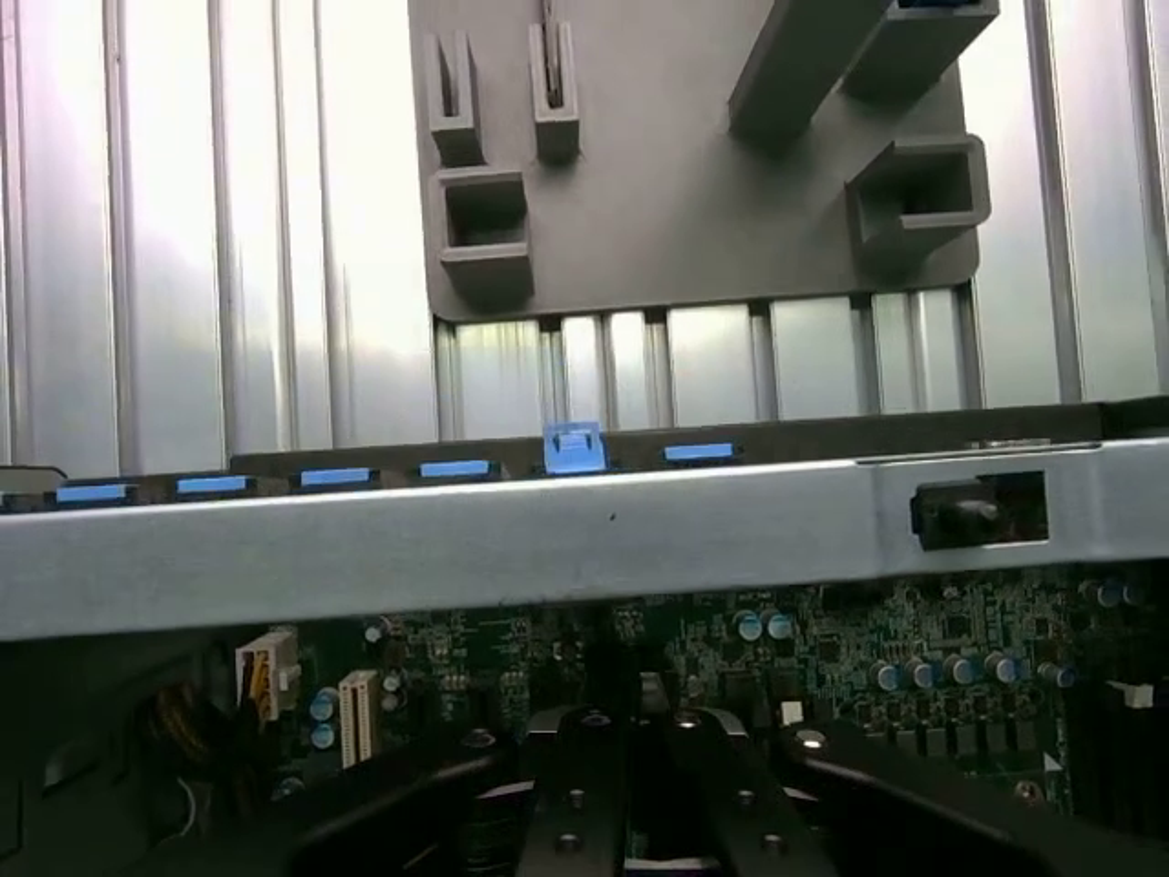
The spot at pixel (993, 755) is 0.019 meters above the table.
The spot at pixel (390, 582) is 0.172 meters above the table.
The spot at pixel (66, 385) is 0.000 meters above the table.
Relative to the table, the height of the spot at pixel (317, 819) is 0.185 meters.
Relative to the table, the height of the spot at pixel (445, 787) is 0.175 meters.
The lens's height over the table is 0.270 meters.
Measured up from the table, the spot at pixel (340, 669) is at 0.020 meters.
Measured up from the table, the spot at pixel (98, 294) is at 0.000 meters.
